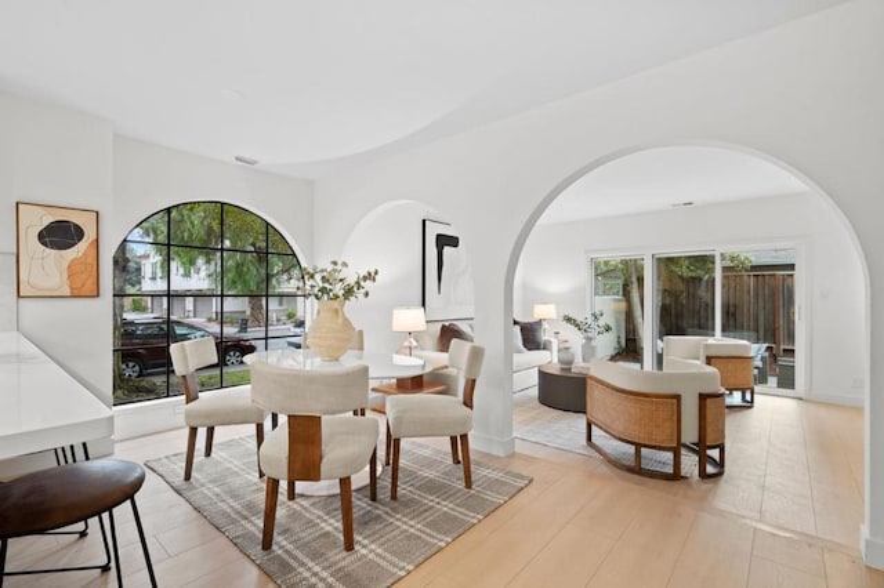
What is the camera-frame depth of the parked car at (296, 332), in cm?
507.0
